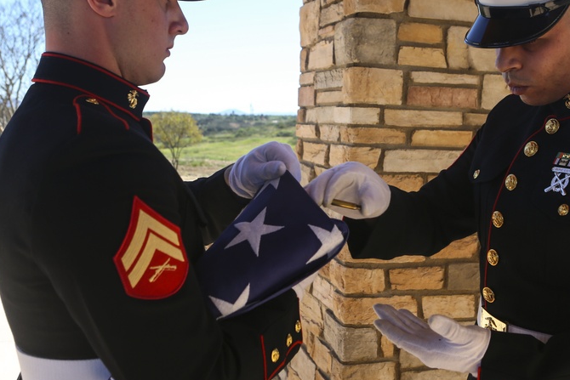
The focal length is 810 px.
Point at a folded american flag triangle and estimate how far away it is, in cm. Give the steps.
Location: (269, 248)
Endpoints: (206, 299), (318, 207)
Size in pixels = sqrt((318 - 206)**2 + (299 - 207)**2) = 145 px
Physical size ~ 18.3 cm
Depth = focal length * physical size / size in pixels = 810 * 18.3 / 145 = 102.2 cm
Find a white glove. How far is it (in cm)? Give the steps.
Location: (434, 338)
Endpoints: (376, 320), (482, 355)
Size in pixels = sqrt((482 - 376)**2 + (355 - 320)**2) = 112 px
Physical size ~ 15.4 cm
Depth = focal length * physical size / size in pixels = 810 * 15.4 / 112 = 111.4 cm
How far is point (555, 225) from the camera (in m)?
1.12
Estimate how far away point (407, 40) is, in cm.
167.6
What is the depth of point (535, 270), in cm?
114.7
